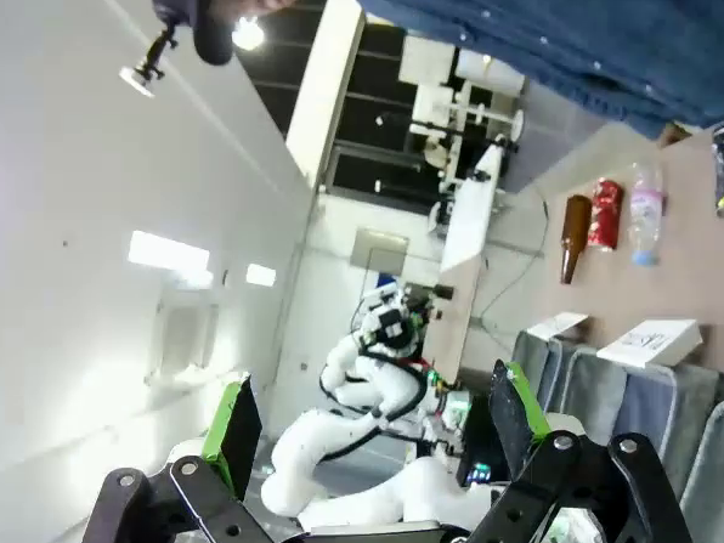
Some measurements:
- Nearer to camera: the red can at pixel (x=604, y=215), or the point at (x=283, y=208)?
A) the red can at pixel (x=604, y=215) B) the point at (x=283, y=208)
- A) the red can at pixel (x=604, y=215)
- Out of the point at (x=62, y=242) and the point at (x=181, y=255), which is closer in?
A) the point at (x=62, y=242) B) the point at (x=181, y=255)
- A) the point at (x=62, y=242)
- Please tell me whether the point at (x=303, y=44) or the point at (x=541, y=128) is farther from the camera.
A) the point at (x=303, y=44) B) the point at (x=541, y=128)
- A) the point at (x=303, y=44)
